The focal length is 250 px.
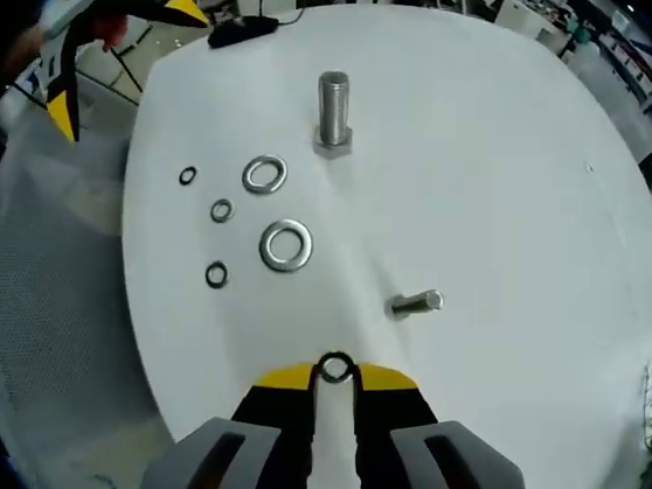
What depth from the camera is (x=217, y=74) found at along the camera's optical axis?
0.237m

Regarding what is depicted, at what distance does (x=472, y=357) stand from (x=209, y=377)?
184 millimetres

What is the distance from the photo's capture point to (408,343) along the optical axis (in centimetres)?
14.4

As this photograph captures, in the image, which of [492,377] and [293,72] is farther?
[293,72]

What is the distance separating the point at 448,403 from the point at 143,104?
1.555 feet

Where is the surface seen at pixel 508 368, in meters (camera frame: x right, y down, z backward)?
(0.140, 0.092, -0.133)

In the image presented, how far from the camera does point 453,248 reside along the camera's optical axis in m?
0.162

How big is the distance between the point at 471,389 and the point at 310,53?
380 mm

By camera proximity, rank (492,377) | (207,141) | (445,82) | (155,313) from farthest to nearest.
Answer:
(445,82), (207,141), (155,313), (492,377)

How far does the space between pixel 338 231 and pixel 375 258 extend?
31 mm

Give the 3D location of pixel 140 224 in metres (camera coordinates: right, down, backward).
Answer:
(-0.165, -0.020, -0.177)

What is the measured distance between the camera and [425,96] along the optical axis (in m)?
0.213

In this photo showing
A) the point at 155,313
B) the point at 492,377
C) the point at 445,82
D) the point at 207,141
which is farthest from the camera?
the point at 445,82

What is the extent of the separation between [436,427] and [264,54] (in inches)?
14.82

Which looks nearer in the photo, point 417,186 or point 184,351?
point 184,351

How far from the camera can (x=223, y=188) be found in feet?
0.596

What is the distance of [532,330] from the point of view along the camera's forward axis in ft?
0.459

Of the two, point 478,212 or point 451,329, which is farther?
point 478,212

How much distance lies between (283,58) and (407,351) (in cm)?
33.0

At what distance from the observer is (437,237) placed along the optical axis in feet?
0.542

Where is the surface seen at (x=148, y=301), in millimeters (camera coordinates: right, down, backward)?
(-141, 43, -156)

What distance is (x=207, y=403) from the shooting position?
0.134 m

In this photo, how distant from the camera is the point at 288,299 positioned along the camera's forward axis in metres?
0.155
